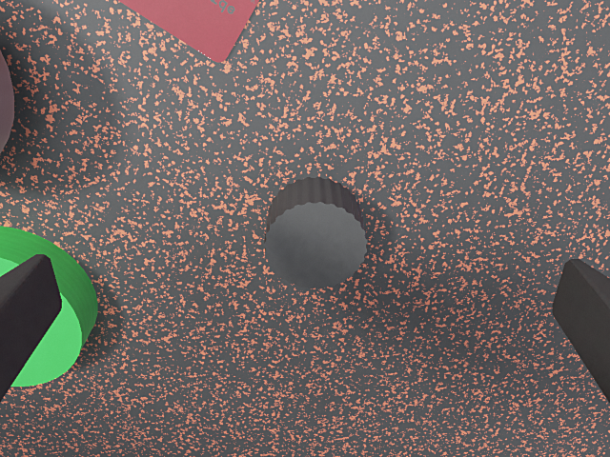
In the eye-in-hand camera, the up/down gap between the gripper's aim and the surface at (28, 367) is 0.091 metres down.
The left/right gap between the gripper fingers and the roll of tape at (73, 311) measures 0.090 metres to the left.
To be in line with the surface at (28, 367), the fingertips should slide 0.115 metres to the left.
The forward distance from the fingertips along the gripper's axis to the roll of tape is 0.067 metres.
